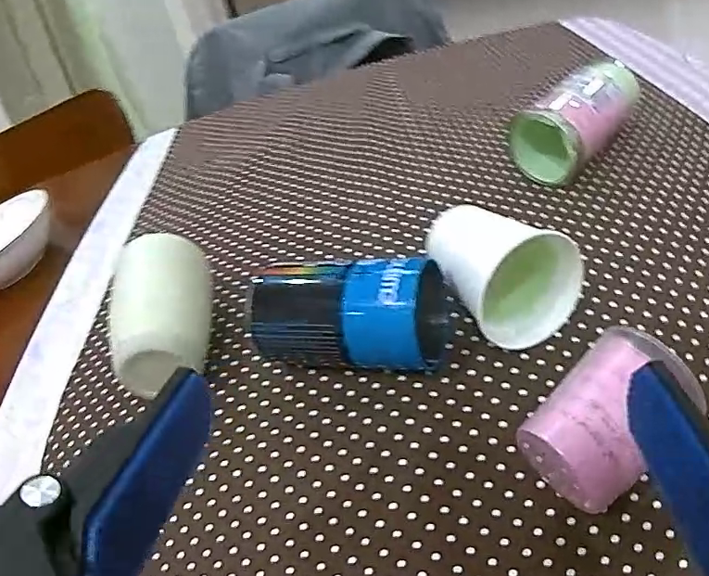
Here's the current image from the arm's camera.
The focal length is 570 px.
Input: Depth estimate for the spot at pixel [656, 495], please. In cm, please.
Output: I'd estimate 23.1 cm.
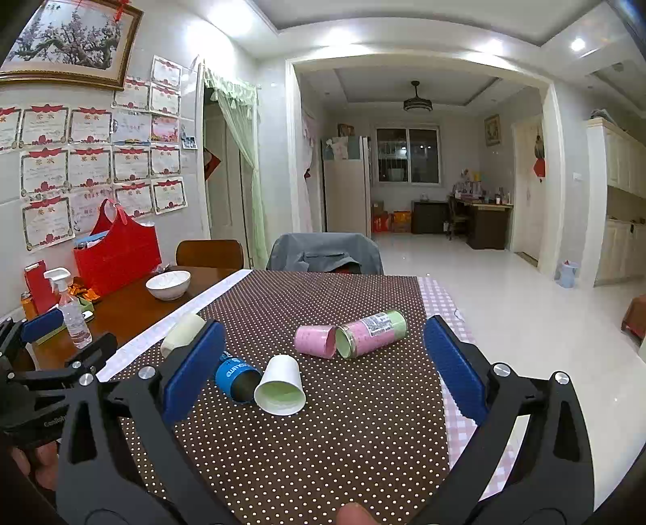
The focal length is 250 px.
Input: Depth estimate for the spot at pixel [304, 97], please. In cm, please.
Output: I'd estimate 276.7 cm.
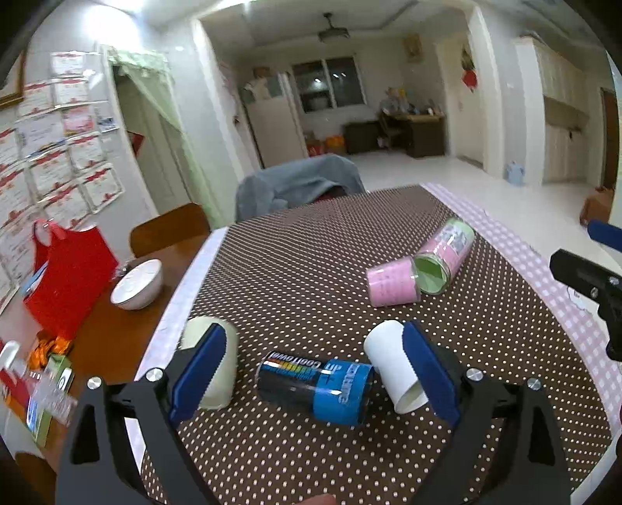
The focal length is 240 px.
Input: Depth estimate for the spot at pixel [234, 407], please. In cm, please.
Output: I'd estimate 24.3 cm.
